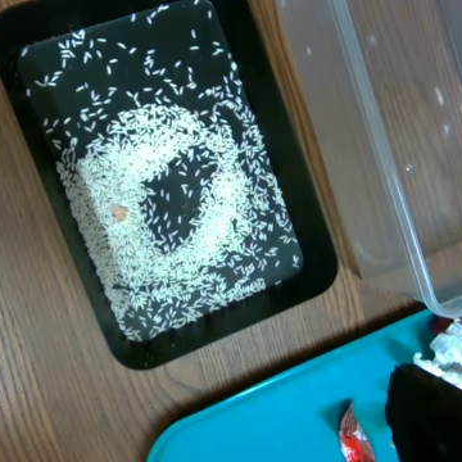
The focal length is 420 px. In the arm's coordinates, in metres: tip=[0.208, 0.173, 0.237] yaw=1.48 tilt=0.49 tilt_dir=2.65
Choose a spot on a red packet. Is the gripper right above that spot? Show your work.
Red packet: at (350, 425)
Spot straight below the gripper: (126, 271)
Offset right in the image ~ 0.194 m
Offset up in the image ~ -0.136 m
Image right, in the arm's axes = (cos(yaw), sin(yaw)) = (cos(1.48), sin(1.48)) = (0.091, 0.996)
Image up, in the arm's axes = (-sin(yaw), cos(yaw)) = (-0.996, 0.091)
Move = offset right * image right + offset up * image up = 0.194 * (0.091, 0.996) + (-0.136) * (-0.996, 0.091) = (0.153, 0.181) m
New position = tip + move = (0.208, 0.173) + (0.153, 0.181) = (0.361, 0.354) m
Distance to move = sqrt(0.153**2 + 0.181**2) = 0.237 m
Lined up (within 0.02 m)? 0.237 >= 0.02, so no
